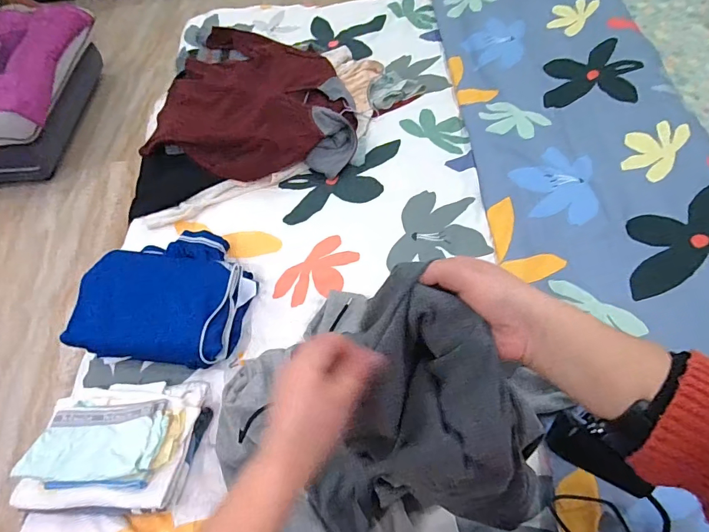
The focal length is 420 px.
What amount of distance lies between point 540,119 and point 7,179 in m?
2.53

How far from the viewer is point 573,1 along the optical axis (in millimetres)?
1428

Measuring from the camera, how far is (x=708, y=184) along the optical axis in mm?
941

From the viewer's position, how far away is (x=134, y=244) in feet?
3.43

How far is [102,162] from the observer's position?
7.323 feet

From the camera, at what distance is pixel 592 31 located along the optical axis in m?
1.34

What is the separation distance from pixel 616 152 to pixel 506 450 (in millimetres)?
1021

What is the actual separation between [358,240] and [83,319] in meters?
0.60

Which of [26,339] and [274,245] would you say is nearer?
[274,245]

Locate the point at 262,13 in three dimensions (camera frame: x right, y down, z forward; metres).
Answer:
(-0.352, -0.965, 1.604)

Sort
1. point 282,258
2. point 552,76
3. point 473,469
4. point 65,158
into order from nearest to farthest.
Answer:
1. point 473,469
2. point 282,258
3. point 552,76
4. point 65,158

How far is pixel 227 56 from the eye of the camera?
1.54m

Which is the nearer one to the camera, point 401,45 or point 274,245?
point 274,245

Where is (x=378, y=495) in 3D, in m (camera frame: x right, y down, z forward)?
(0.038, 0.367, 0.671)

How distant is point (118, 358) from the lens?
0.89 metres

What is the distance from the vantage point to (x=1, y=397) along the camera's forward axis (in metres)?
1.53

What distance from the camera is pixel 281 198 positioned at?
111.3 cm

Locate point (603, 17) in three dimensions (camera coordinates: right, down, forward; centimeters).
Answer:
(80.5, -80.4, 136.0)

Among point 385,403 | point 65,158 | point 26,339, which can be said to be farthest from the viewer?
point 65,158

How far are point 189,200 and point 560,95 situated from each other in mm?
1075

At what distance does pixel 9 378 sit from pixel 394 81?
5.774 feet

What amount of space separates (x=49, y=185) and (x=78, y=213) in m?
0.36

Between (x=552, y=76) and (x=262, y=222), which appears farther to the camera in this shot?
(x=552, y=76)
